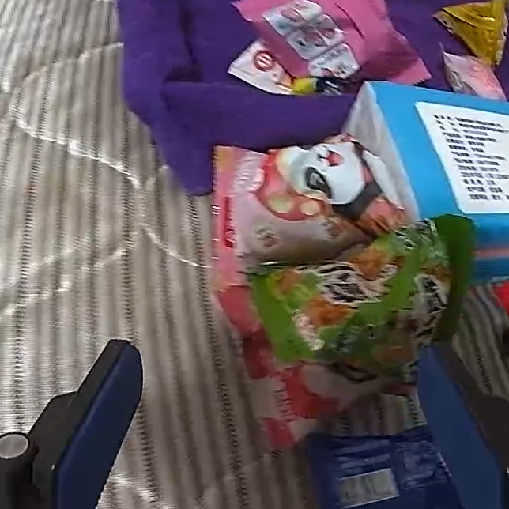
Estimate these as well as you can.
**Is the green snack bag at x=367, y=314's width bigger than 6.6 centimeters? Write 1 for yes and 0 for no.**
0

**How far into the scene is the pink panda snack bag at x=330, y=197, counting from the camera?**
19 centimeters

